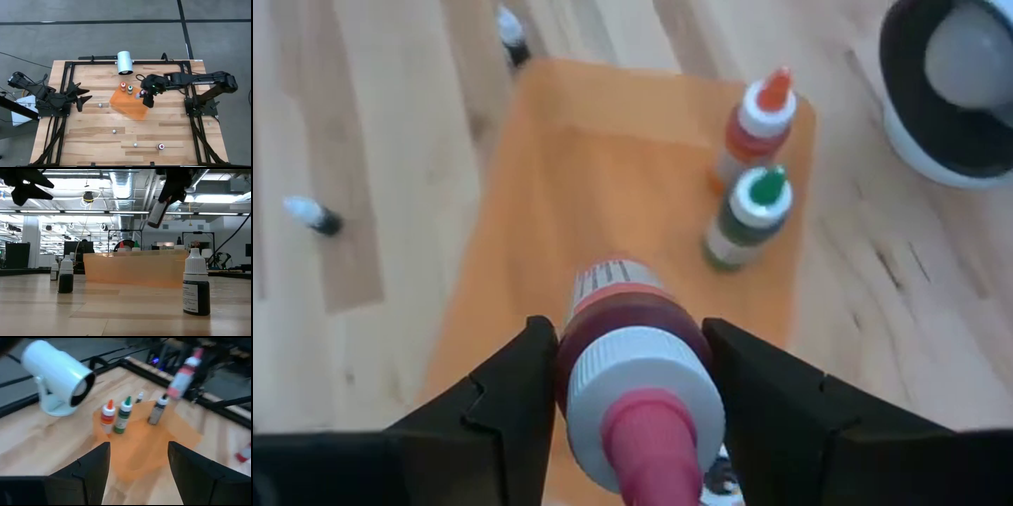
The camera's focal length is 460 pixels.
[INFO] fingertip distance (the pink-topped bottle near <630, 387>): 1.3 inches
